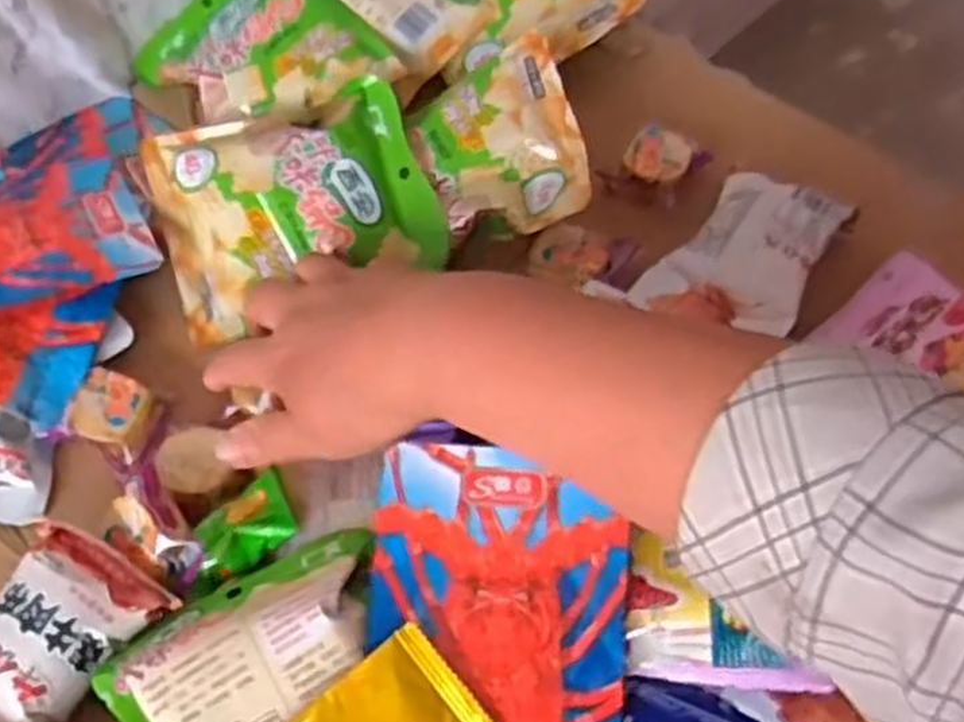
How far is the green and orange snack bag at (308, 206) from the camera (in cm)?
56.6
